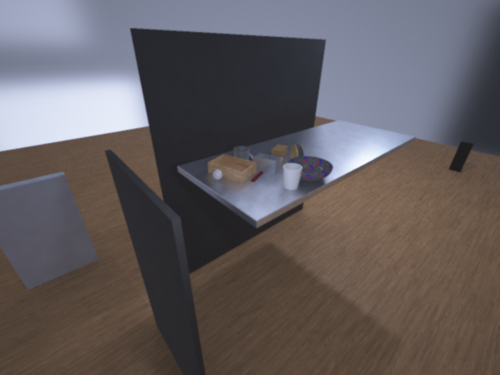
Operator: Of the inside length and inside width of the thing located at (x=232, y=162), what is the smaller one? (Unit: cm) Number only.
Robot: 10
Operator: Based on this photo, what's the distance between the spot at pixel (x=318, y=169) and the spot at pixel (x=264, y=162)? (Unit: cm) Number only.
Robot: 24
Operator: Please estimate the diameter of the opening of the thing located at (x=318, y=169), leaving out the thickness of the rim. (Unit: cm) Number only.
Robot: 18
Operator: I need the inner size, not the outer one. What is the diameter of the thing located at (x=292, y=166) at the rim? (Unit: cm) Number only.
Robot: 6
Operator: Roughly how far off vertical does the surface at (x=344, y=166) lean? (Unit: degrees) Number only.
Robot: 90
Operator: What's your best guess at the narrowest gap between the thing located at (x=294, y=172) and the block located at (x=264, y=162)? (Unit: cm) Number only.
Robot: 7
